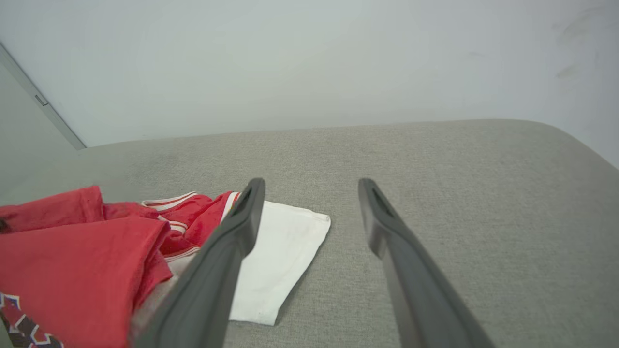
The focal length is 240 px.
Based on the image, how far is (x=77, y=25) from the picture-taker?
54.6cm

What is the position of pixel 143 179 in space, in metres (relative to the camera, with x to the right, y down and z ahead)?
(-0.272, 0.013, 0.387)

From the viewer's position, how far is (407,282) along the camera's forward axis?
66 millimetres

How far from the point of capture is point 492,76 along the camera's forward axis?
1.618ft

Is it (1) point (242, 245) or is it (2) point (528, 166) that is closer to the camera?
(1) point (242, 245)

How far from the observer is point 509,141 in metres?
0.341

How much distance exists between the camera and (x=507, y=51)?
462 millimetres

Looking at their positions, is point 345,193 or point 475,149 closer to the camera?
point 345,193

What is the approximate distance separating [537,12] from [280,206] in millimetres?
594

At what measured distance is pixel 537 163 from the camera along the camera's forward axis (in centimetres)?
29.7

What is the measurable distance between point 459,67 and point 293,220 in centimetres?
49.3

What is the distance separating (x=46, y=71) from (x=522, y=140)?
1.146 metres

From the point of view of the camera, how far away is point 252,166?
1.212 ft

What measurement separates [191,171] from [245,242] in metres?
0.347

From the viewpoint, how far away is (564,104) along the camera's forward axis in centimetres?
50.6

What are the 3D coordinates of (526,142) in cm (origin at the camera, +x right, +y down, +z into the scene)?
(32.4, -4.4, 33.8)

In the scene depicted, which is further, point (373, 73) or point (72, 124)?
point (72, 124)
